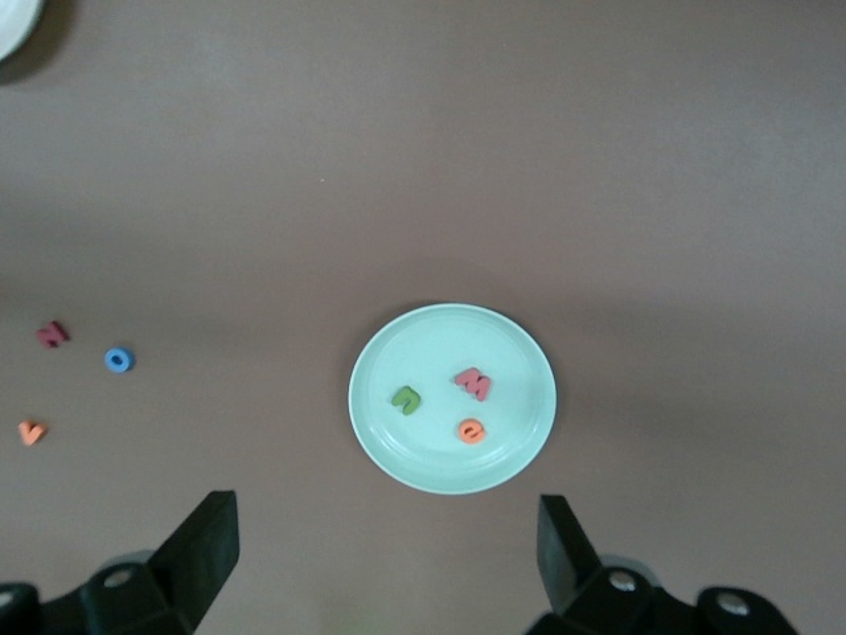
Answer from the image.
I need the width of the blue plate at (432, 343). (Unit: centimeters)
Best guess: 19.8 cm.
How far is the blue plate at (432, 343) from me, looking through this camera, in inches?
Approximately 19.5 in.
